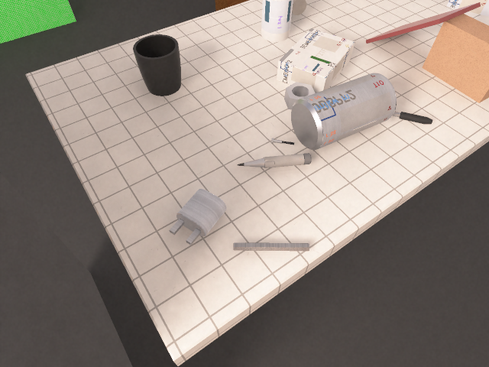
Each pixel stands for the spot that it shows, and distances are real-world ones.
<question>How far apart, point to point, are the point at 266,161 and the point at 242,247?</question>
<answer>11.6 centimetres</answer>
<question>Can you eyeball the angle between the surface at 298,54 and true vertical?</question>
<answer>90 deg</answer>
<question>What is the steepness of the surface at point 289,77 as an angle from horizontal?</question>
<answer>90 deg</answer>
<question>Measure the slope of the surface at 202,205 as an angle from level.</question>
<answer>0 deg</answer>
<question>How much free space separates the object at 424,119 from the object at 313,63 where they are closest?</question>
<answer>8.2 centimetres</answer>
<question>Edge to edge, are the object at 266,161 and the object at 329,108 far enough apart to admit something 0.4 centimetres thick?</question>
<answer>Yes</answer>
